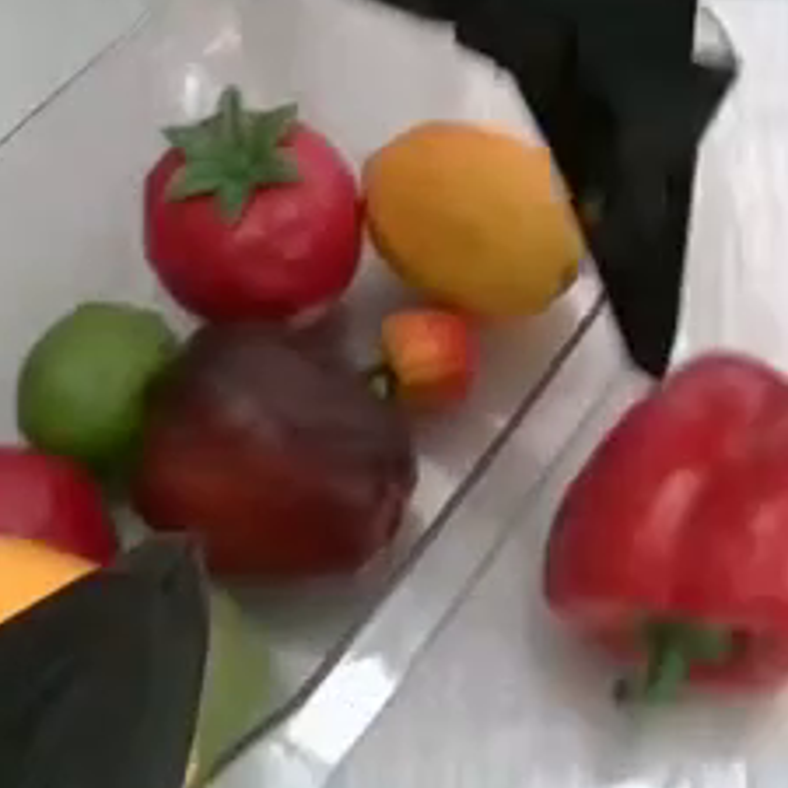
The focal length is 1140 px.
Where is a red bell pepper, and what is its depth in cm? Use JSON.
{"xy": [716, 527], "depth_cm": 25.7}
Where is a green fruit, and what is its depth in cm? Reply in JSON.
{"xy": [96, 379], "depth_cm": 30.9}
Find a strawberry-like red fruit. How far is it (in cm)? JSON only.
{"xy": [250, 211], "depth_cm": 31.4}
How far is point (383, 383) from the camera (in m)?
0.332
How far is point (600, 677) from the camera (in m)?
0.309
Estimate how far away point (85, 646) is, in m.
0.079
